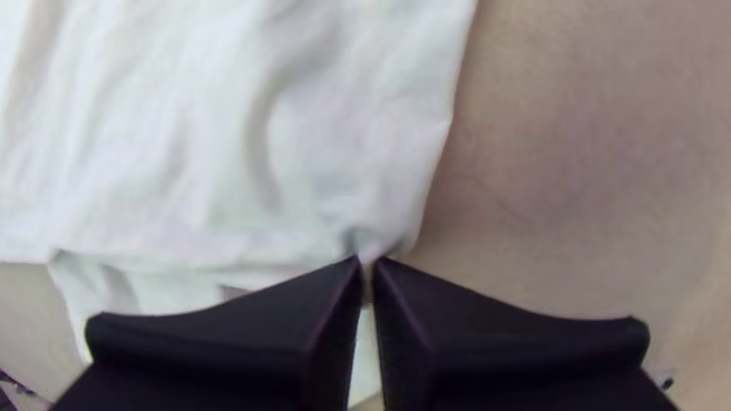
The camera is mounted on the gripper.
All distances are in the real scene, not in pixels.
Kindly provide the distance between point column 626, row 275 and point column 493, row 164. Answer in a sentence. I get 0.075 metres.
How far is point column 107, row 3 from where the picture was taken? Tell me briefly. 0.103 metres from the camera.
What's the depth to point column 323, row 191? Tell me briefly. 0.114 metres.
Find the depth of point column 626, row 275. Tell me briefly. Roughly 0.121 metres from the viewpoint.
Camera-to-point column 493, row 164 range? Tell me briefly. Approximately 0.112 metres.
